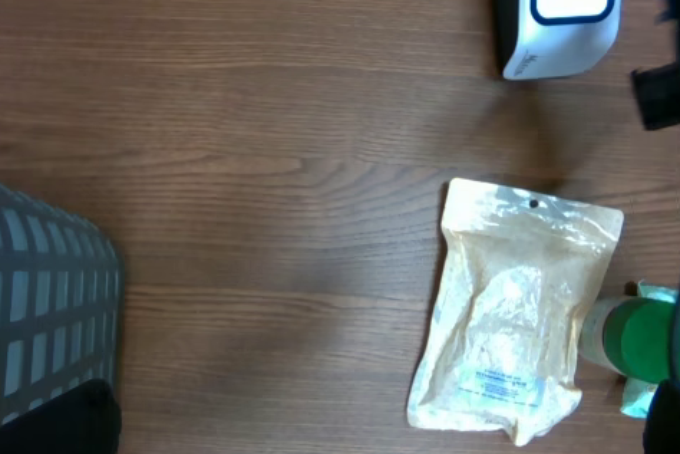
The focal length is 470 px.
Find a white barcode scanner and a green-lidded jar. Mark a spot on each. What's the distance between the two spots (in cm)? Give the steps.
White barcode scanner: pixel (557, 19), depth ≈ 38.4 cm
Green-lidded jar: pixel (623, 342), depth ≈ 35.9 cm
Difference across the image ≈ 26.6 cm
Depth difference = 38.4 - 35.9 = 2.5 cm
Distance = √(difference across the image² + depth difference²) = √(26.6² + 2.5²) = 26.7 cm
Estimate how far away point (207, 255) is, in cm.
42.3
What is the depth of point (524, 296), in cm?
41.2
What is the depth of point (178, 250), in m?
0.421
